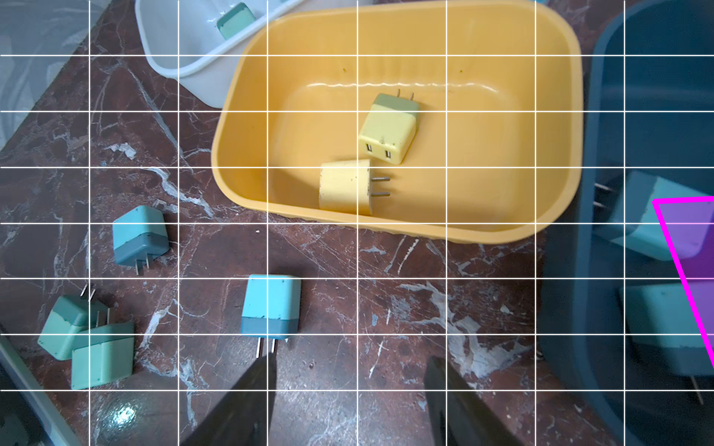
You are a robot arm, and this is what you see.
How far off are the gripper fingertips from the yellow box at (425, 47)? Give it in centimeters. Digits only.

23.1

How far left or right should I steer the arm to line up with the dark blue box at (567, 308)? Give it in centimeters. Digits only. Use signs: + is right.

+11.1

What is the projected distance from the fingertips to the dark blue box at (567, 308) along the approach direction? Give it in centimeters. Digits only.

3.5

